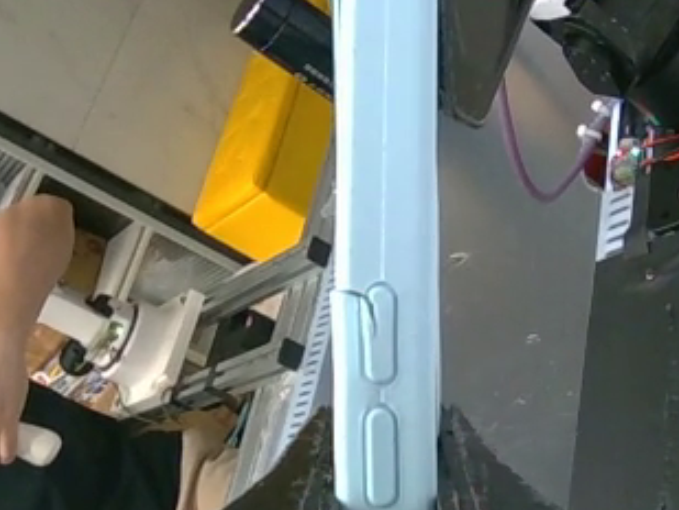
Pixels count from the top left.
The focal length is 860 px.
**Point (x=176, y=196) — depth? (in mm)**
The depth of point (x=176, y=196) is 2834 mm.

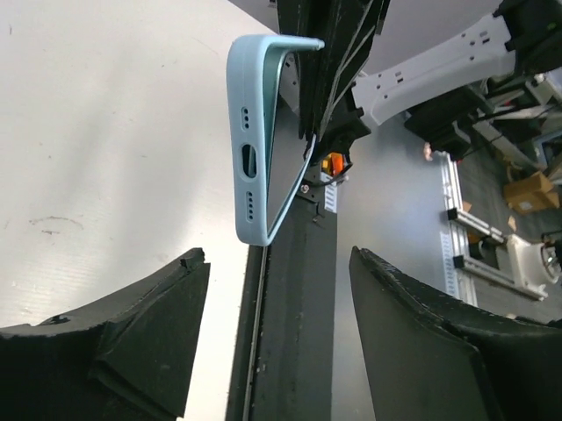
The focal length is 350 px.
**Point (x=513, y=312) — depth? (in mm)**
The depth of point (x=513, y=312) is 919 mm.

